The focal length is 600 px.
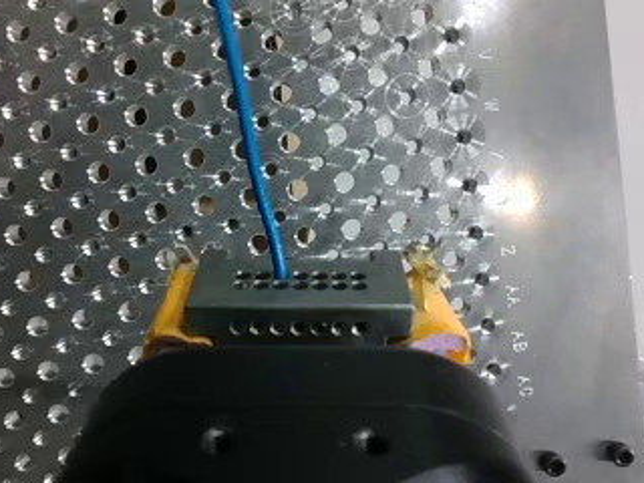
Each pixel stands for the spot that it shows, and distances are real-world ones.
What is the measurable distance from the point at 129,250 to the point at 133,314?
30 millimetres

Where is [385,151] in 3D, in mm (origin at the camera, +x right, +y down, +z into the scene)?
(27, -39, 265)

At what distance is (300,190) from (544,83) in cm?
11.3

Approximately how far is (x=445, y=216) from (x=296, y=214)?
0.215 feet

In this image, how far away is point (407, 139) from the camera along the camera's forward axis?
0.26 metres

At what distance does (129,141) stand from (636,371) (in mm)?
247

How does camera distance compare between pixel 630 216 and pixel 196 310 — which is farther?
pixel 630 216

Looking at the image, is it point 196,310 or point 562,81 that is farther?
point 562,81

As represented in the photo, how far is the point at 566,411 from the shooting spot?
279 millimetres

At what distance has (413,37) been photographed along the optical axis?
25.8 cm

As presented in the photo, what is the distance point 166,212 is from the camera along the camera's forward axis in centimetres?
26.8

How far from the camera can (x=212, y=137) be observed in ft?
0.85

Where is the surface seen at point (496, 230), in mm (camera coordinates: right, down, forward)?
(77, -5, 271)

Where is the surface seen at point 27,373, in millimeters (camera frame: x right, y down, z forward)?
(-136, 61, 275)

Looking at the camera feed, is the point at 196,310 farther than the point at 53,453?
No

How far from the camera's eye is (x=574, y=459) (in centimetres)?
28.2

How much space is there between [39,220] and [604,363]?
25.9cm

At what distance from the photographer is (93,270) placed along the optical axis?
26.8cm

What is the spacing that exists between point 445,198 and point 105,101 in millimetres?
152

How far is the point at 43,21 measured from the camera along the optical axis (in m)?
0.26

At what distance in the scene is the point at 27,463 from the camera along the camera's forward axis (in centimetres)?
27.9
